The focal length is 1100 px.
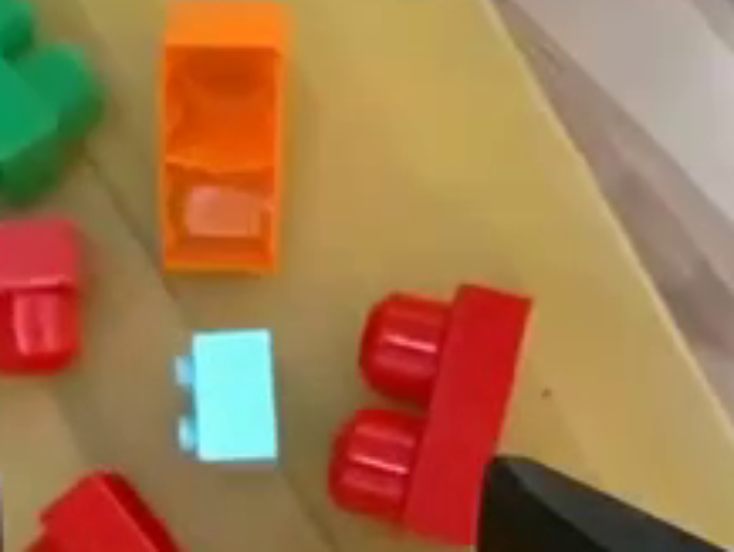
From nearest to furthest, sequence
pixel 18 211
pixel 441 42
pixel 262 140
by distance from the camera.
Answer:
pixel 262 140 → pixel 18 211 → pixel 441 42

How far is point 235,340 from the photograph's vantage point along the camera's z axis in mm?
274

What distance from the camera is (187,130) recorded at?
282 millimetres

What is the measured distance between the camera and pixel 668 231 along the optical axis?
13.01 inches

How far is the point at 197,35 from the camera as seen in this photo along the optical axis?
0.273 m

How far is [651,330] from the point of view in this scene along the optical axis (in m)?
0.319

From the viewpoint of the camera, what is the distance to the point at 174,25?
0.276 meters

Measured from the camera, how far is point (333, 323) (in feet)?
1.024

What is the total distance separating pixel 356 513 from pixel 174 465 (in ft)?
0.169

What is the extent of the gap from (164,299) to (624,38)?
155 millimetres

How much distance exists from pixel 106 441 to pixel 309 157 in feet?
0.330

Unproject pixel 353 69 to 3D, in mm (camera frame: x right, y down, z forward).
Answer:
(-5, -60, 335)

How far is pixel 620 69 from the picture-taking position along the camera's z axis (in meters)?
0.344

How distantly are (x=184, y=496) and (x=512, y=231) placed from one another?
118mm

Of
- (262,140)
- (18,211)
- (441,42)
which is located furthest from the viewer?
(441,42)

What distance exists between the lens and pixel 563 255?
32.4 centimetres

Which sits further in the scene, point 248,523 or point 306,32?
point 306,32

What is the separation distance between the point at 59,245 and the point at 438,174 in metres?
0.112

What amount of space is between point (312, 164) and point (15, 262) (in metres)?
0.093

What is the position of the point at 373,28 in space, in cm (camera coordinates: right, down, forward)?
(0.0, -7.3, 33.9)

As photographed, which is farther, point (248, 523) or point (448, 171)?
point (448, 171)

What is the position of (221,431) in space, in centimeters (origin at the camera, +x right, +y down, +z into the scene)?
(-3.6, 3.8, 26.6)
